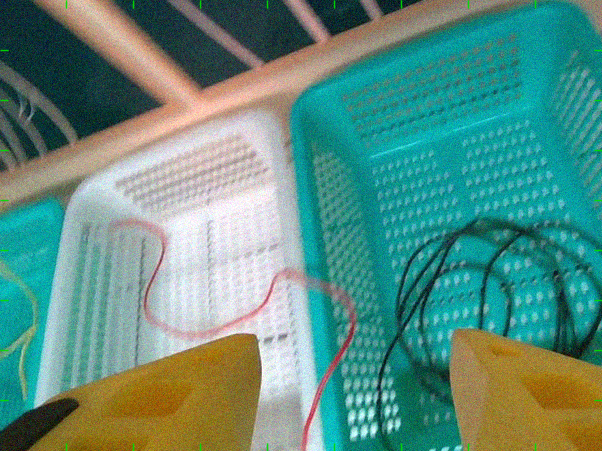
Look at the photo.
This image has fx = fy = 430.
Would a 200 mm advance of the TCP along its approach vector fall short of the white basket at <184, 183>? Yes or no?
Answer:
yes
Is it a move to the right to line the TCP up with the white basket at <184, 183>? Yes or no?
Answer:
no
